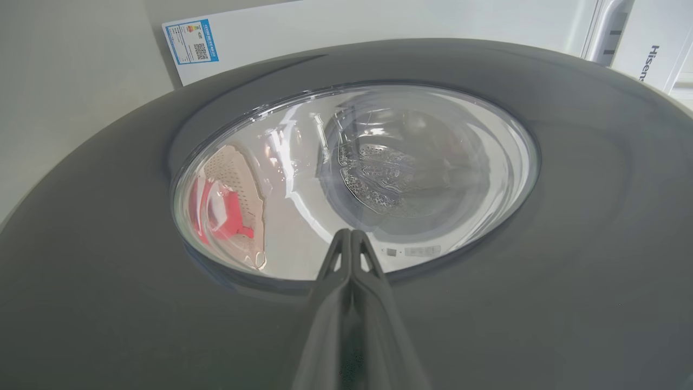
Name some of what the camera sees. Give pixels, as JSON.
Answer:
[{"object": "blue label", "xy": [194, 42]}]

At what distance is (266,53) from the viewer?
0.411 meters

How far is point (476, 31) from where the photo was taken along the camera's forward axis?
1.144 ft

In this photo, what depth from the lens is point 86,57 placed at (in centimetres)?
38.6

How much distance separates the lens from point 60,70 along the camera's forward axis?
13.92 inches
